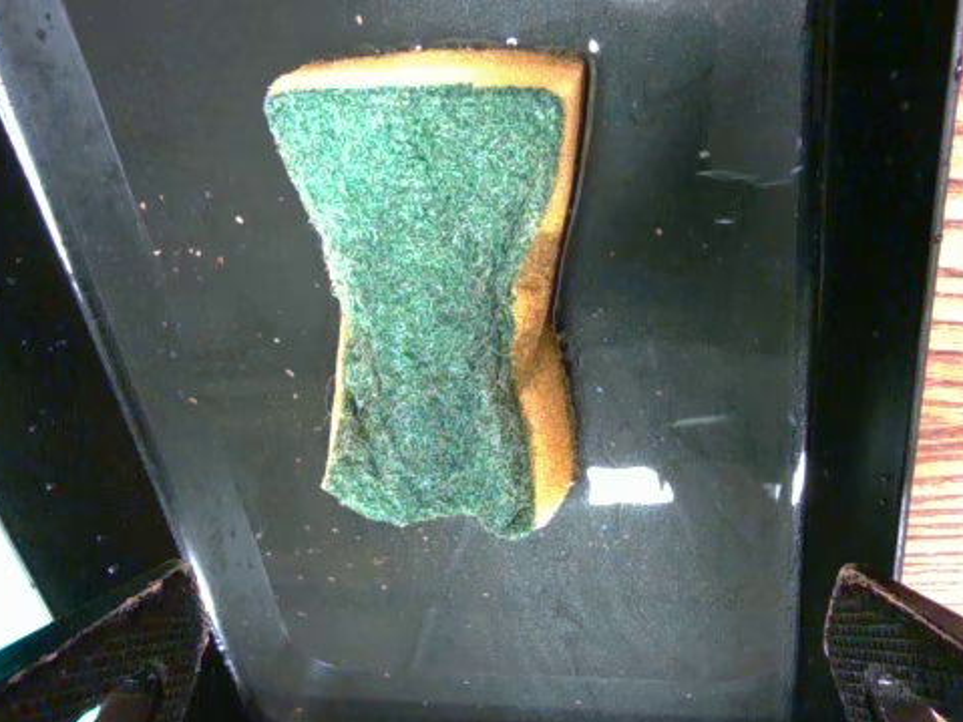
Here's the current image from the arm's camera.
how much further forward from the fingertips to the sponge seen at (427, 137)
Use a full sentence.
The approach-axis offset between the TCP and the sponge seen at (427, 137) is 4.0 centimeters.

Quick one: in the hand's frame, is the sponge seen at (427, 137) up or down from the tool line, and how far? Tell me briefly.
Move the gripper 6.0 centimeters up.

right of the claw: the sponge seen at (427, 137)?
No.

